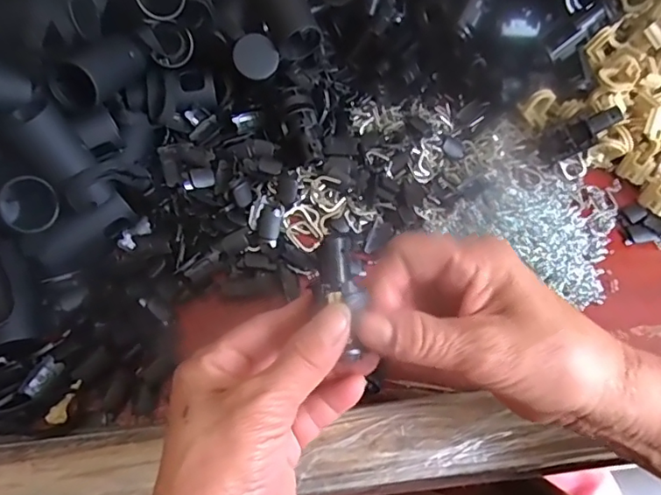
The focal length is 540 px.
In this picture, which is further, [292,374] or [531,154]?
[531,154]

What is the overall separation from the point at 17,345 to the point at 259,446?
18.0 cm

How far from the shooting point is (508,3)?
420 mm

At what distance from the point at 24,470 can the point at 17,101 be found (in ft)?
0.659

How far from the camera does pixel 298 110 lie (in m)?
0.354

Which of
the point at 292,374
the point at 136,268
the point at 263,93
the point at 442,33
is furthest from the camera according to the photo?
the point at 442,33

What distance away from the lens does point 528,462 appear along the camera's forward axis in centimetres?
29.8

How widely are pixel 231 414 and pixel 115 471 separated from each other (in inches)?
4.83

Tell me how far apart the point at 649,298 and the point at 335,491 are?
0.802 feet

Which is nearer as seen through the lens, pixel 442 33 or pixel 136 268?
pixel 136 268

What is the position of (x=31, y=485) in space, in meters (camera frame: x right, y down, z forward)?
(-0.150, 0.119, 0.265)

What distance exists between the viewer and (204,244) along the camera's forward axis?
0.344 metres

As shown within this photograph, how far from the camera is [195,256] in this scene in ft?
1.123

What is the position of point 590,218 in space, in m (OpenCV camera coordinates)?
(0.184, -0.021, 0.390)

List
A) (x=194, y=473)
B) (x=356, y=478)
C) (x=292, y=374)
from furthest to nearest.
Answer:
(x=356, y=478) > (x=292, y=374) > (x=194, y=473)

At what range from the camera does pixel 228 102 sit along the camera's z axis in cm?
38.4

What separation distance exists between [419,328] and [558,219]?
208 mm

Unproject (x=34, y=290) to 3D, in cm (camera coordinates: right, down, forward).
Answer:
(-17.3, 2.5, 31.0)

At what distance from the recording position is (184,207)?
347mm

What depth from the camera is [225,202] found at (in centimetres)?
35.0

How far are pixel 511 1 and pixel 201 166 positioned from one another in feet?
0.881

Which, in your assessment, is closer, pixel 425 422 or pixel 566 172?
pixel 425 422

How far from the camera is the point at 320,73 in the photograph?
0.404 metres
